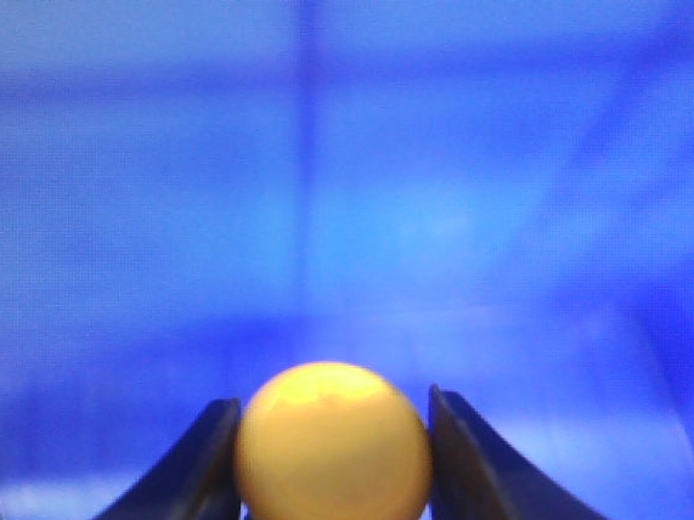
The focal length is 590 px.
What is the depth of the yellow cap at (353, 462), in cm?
10.3
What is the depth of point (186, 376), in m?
0.210
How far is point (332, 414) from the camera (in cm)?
10.3
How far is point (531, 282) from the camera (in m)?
0.191
